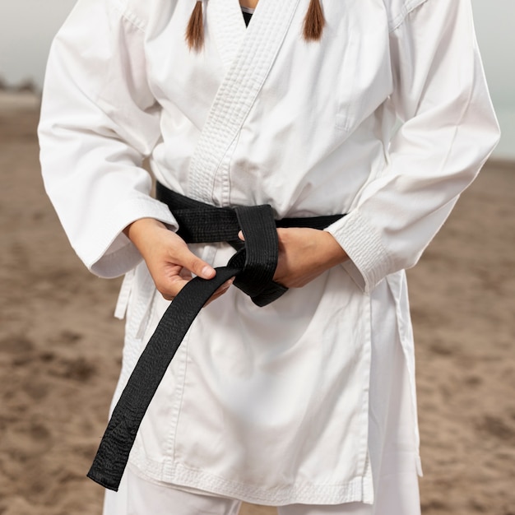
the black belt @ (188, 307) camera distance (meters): 1.7
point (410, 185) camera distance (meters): 1.8
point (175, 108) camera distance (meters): 1.9
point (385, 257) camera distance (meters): 1.9
